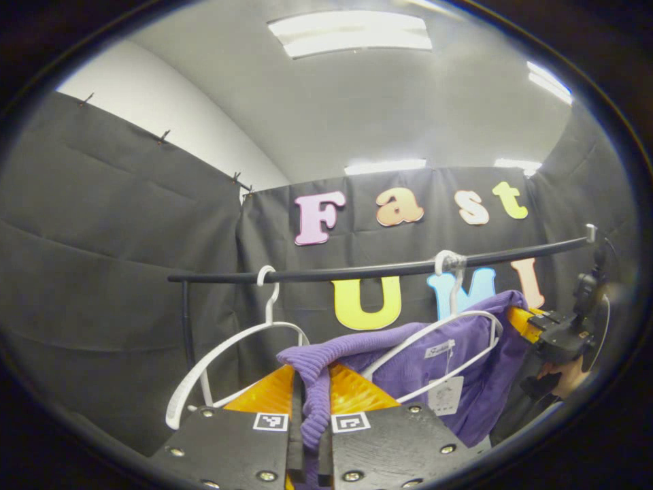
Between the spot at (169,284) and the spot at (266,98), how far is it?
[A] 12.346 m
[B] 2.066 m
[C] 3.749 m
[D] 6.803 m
B
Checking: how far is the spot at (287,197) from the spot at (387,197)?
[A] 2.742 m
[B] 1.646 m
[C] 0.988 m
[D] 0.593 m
D
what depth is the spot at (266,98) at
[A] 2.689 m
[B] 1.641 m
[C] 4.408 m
B
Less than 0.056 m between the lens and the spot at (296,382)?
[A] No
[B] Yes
A
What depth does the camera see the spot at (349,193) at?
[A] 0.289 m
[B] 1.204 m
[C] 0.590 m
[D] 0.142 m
B
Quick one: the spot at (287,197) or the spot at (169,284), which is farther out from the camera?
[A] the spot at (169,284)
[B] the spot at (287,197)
B
